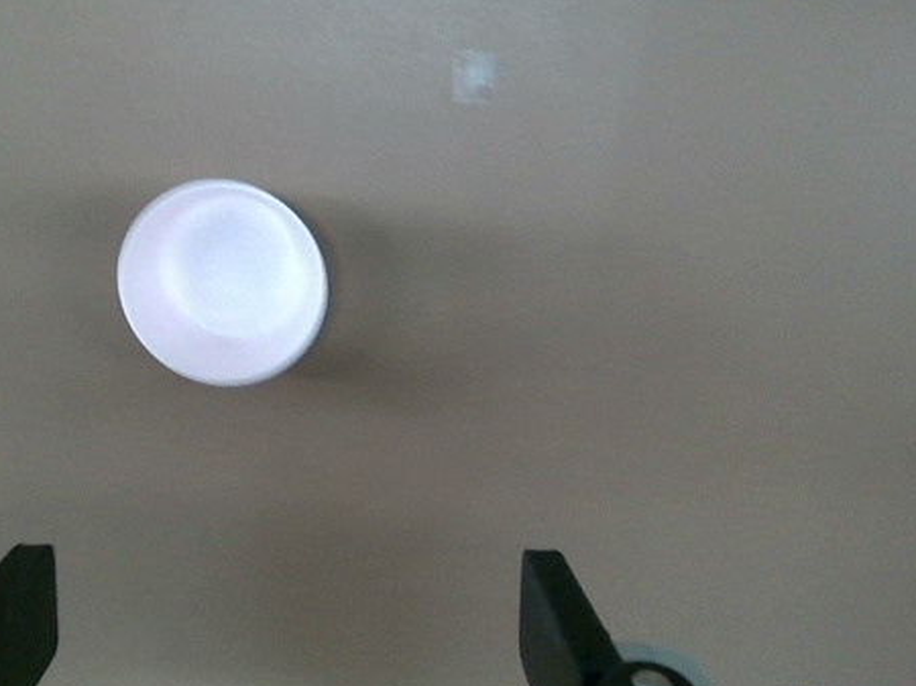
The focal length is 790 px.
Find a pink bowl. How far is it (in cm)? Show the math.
Location: (222, 283)
Opposite edges: (145, 206), (298, 359)
Size in the image = √((298 - 145)² + (359 - 206)²) = 216 px
True size ≈ 12.9 cm
Depth = focal length · true size / size in the image = 790 · 12.9 / 216 = 47.2 cm
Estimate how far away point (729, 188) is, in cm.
48.5
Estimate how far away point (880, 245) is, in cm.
49.1
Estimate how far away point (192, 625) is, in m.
0.559
